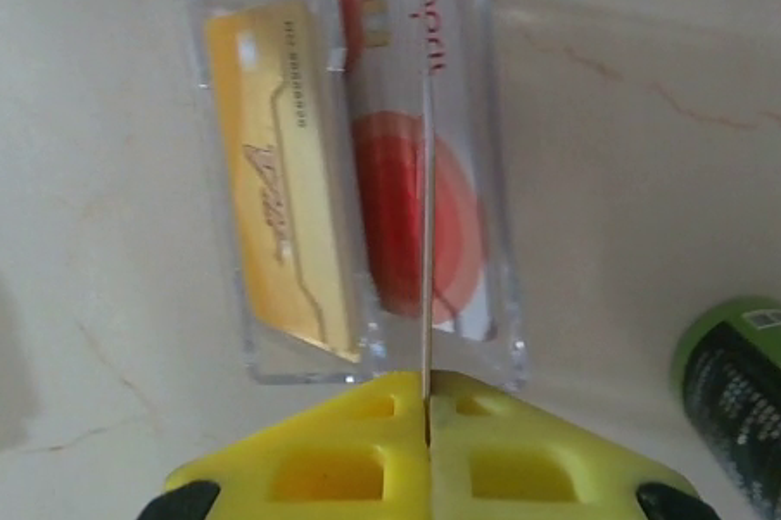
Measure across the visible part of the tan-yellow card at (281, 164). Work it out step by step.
Actual size ≈ 8.6 cm
Opposite edges: (257, 8), (309, 340)
Size in the image = √((309 - 257)² + (340 - 8)²) = 336 px
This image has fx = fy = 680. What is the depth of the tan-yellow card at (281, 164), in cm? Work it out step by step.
Depth = focal length · actual size / size in the image = 680 · 8.6 / 336 = 17.4 cm
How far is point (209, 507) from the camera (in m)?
0.059
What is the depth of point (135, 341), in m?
0.216
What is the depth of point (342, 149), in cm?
15.7
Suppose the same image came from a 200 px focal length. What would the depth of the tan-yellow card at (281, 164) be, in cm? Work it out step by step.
Depth = focal length · actual size / size in the image = 200 · 8.6 / 336 = 5.1 cm
